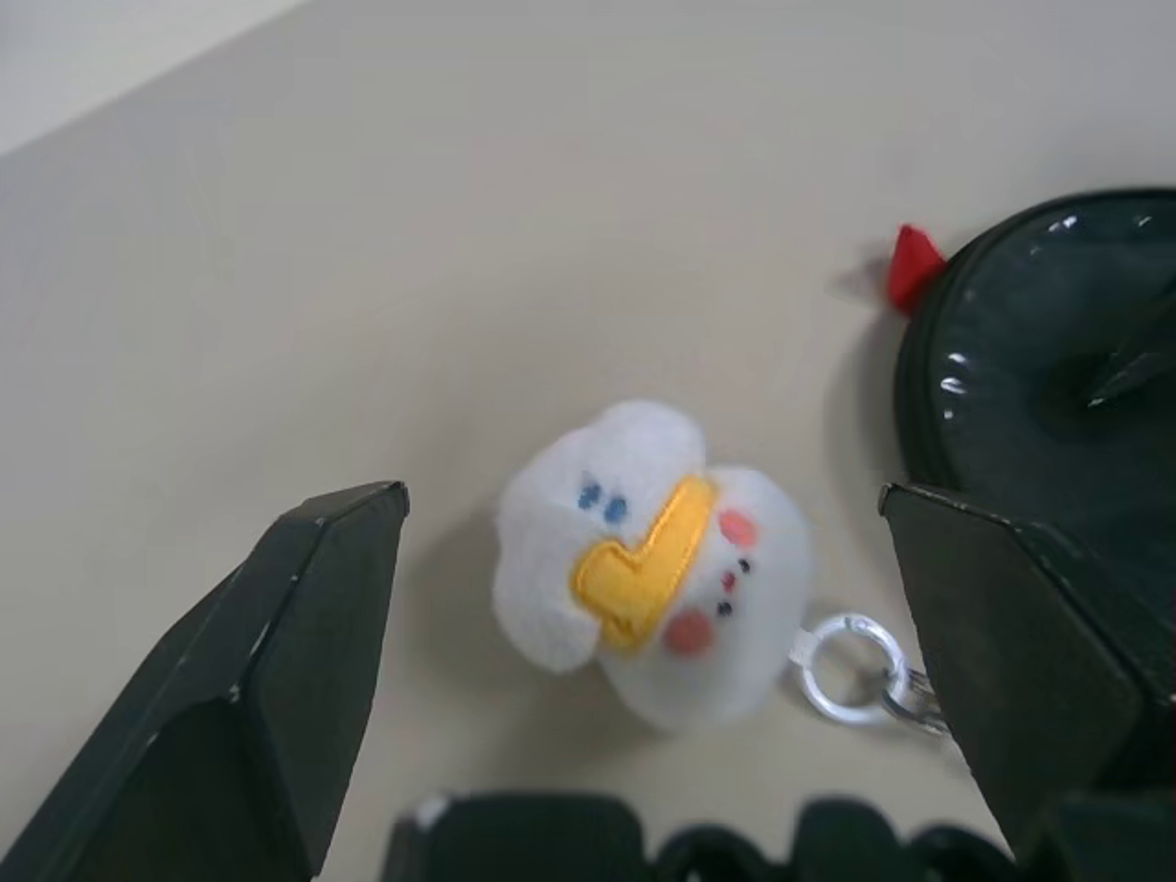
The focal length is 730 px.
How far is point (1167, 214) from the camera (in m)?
0.208
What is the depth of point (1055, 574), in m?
0.070
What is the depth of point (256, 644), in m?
0.063
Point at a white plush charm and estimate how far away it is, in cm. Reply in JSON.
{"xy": [658, 565], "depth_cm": 13.2}
